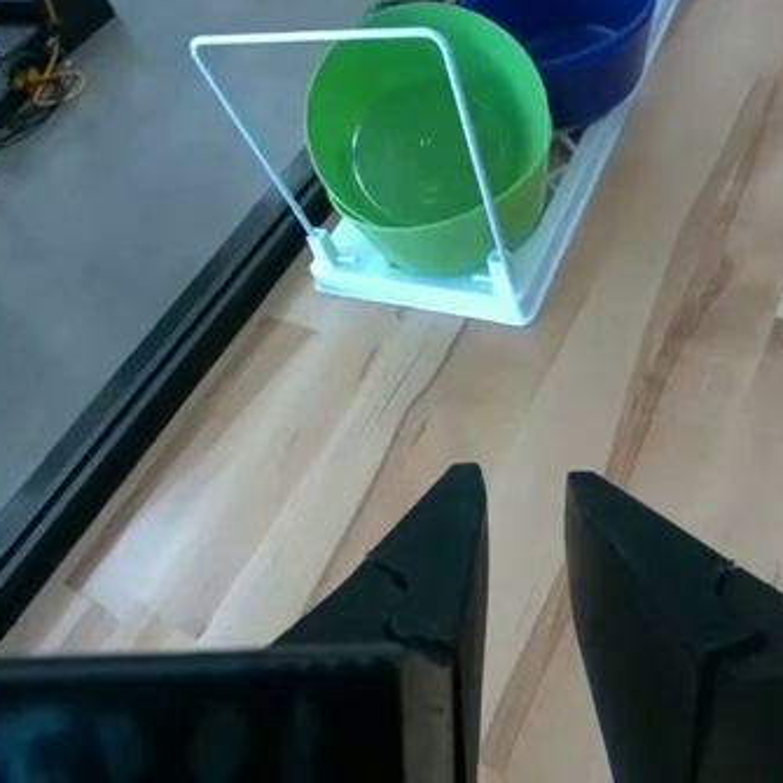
Where, left or right, would the blue bowl @ (573, 1) be in a left-right mirrored copy of the picture?
left

If the camera rolled a half turn around its lens axis, which side of the image would the blue bowl @ (573, 1) be on, right or left?
left

